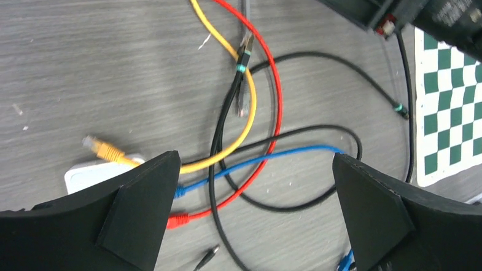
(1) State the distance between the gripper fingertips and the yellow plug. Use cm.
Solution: 17.2 cm
